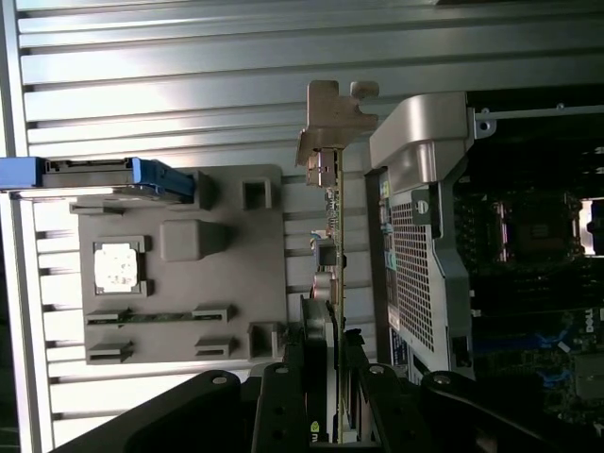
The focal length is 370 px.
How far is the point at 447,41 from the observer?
0.40m

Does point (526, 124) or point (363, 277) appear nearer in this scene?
point (526, 124)

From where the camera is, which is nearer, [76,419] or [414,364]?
[414,364]

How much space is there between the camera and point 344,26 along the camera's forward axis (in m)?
0.40

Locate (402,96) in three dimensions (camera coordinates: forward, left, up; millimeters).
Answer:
(404, -111, 147)

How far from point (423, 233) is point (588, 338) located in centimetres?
27.5

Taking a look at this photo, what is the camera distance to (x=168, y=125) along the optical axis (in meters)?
0.40

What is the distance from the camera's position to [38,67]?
0.40m

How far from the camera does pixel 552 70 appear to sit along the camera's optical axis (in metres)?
0.40

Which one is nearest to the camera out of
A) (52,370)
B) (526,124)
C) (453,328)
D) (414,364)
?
(453,328)

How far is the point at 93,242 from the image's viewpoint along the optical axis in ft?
1.27

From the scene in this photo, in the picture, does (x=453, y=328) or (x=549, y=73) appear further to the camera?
(x=549, y=73)

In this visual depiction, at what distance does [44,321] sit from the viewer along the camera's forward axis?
1.331 ft

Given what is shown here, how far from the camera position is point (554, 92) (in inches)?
9.38

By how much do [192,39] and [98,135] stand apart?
14.7cm

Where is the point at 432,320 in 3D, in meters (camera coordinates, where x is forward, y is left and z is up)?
(0.264, -0.094, -0.064)

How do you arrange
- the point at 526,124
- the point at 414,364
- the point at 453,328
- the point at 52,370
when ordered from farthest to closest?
1. the point at 52,370
2. the point at 414,364
3. the point at 526,124
4. the point at 453,328

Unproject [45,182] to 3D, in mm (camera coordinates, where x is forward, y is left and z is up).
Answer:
(249, 173, 33)

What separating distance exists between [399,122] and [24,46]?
16.63 inches

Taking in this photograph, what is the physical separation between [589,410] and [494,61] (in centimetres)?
39.0

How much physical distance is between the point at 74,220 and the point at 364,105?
0.34m

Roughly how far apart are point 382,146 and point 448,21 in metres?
0.21

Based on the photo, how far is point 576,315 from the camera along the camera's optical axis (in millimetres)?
393
